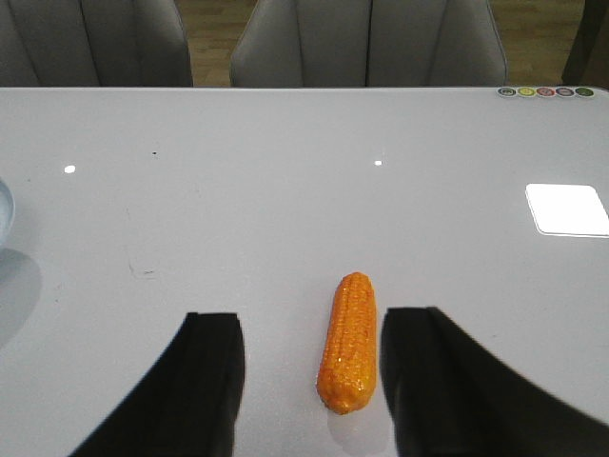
Looking at pixel (x=144, y=290) and pixel (x=21, y=22), what sits nearer the lens is pixel (x=144, y=290).
By my estimate, pixel (x=262, y=354) is 0.427 metres from the camera.
From the viewpoint of this photo, pixel (x=483, y=332) is 0.433 metres away.
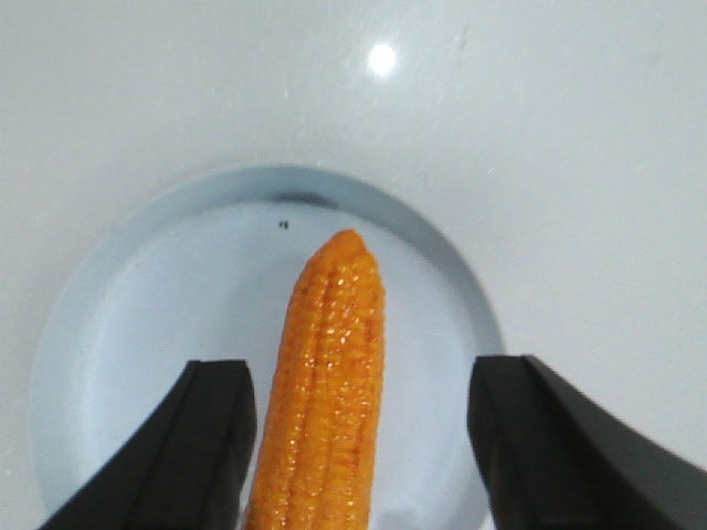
By my estimate, pixel (x=405, y=299) is 0.234 metres from the camera.
From the viewpoint of this photo, pixel (x=421, y=142) is 0.242 metres away.
